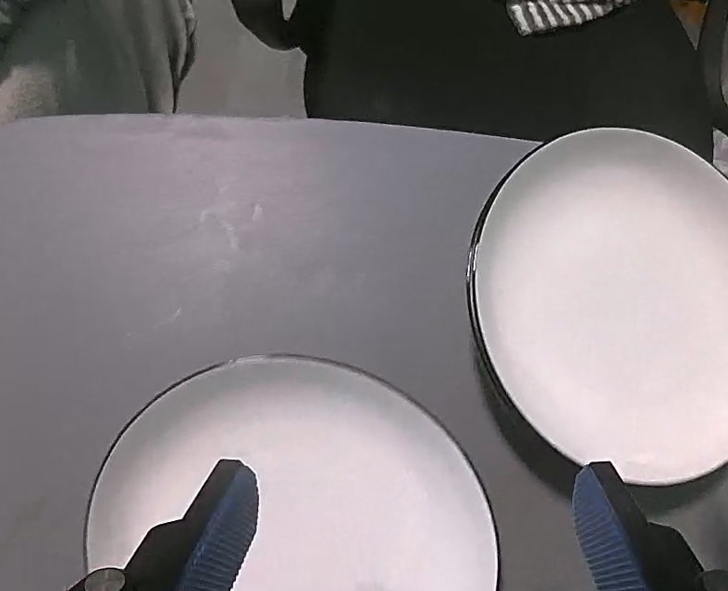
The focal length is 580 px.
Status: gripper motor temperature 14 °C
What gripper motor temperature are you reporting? My gripper motor temperature is 14 °C.
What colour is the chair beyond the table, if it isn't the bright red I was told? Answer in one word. Black
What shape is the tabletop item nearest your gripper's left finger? Round, like a disc
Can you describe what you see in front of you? I see pale plates with dark rims on a grey table, one at the bottom of the view and another at the right. My gripper's two blue-padded fingers reach in from the bottom edge. Beyond the table there is a black chair, with a bit of striped fabric at the top.
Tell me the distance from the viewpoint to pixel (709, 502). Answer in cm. 24.1
